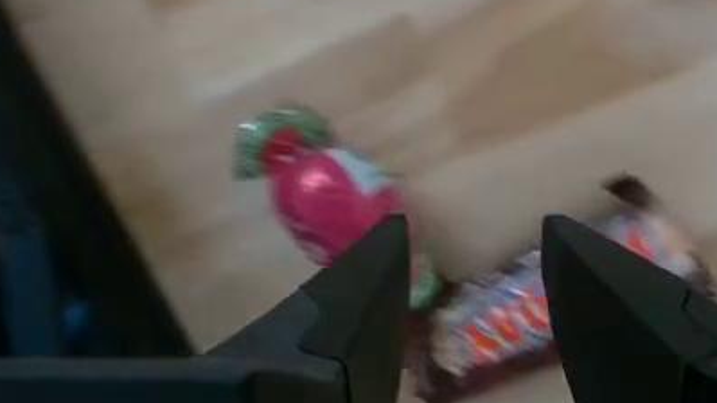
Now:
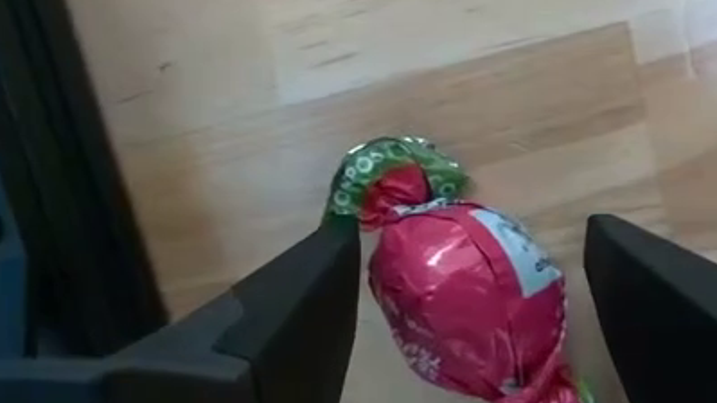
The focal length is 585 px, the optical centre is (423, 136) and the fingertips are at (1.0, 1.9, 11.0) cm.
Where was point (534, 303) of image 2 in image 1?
[375, 201]
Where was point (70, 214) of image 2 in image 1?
[68, 205]
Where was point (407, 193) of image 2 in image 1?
[290, 147]
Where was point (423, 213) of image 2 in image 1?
[301, 158]
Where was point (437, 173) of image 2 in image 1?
[307, 131]
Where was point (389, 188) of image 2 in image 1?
[277, 146]
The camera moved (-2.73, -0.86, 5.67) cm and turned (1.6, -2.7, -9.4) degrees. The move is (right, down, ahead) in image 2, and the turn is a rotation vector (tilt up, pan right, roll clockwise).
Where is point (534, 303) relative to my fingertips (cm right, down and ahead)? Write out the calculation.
In image 1: (375, 201)
Lens distortion: small
With the camera's turn undone = (375, 201) rotated by (-1.6, 2.7, 9.4) degrees = (391, 211)
Parallax in x = 391 - 534 = -143 px
Pixels from centre = 391 - 423 = -32 px
Depth = (focal length · move right - pixels from centre · move ahead) / parallax = (585 · (-2.73) - (-32) · 5.67) / (-143) = (-1597.05 - (-181.44)) / (-143) = -1415.61 / (-143) = 9.9 cm
Right of the camera = (x - centre x) · depth / focal length = (534 - 423) · 9.9 / 585 = 1.9 cm
Down from the camera = (y - centre y) · depth / focal length = (303 - 136) · 9.9 / 585 = 2.8 cm
Offset = (right, down, depth) - fingertips = (1.9, 2.8, 9.9) - (1.0, 1.9, 11.0) = (0.9, 0.9, -1.1) cm
Would the fingertips close on that exact spot? yes
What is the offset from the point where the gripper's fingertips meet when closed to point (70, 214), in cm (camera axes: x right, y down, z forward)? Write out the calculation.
In image 1: (68, 205)
Lens distortion: small
With the camera's turn undone = (68, 205) rotated by (-1.6, 2.7, 9.4) degrees = (96, 164)
Parallax in y = 164 - 214 = -50 px
Pixels from centre = 164 - 136 = 28 px
Depth = (focal length · move down - pixels from centre · move ahead) / parallax = (585 · (-0.86) - 28 · 5.67) / (-50) = (-503.1 - 158.76) / (-50) = -661.86 / (-50) = 13.2 cm
Right of the camera = (x - centre x) · depth / focal length = (70 - 423) · 13.2 / 585 = -8.0 cm
Down from the camera = (y - centre y) · depth / focal length = (214 - 136) · 13.2 / 585 = 1.8 cm
Offset = (right, down, depth) - fingertips = (-8.0, 1.8, 13.2) - (1.0, 1.9, 11.0) = (-9.0, -0.1, 2.2) cm
Would the fingertips close on that exact spot? no
